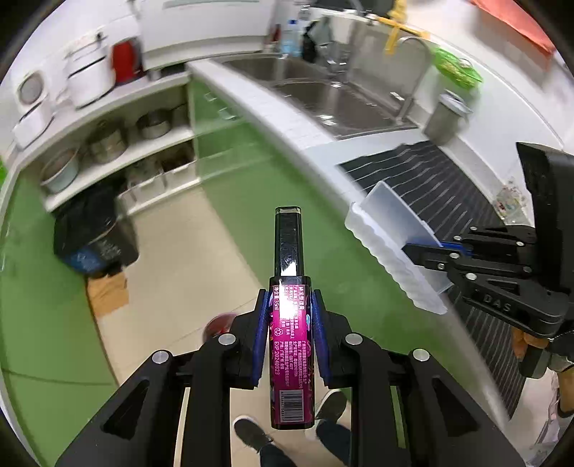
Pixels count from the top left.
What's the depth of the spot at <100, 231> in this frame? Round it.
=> 69 cm.
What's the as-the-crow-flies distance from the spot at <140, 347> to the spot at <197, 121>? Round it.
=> 108 cm.
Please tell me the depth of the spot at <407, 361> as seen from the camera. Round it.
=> 6 cm.
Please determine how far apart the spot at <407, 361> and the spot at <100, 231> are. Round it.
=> 106 cm.
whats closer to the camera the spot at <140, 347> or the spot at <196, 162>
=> The spot at <140, 347>.
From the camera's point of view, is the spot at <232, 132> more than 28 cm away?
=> Yes.
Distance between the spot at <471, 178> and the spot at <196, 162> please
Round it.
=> 127 cm.
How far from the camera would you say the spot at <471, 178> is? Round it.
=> 46 cm.
